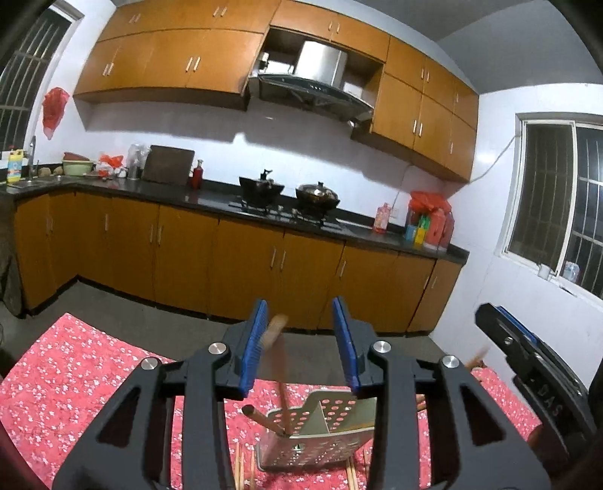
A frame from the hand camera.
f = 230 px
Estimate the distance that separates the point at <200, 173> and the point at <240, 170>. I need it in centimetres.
31.1
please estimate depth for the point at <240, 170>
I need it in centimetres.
170.2
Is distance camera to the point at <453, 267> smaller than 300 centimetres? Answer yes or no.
Yes.
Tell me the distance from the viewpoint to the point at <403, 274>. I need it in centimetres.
154.8
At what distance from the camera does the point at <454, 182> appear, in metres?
1.875
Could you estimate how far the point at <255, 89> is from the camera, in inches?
53.3
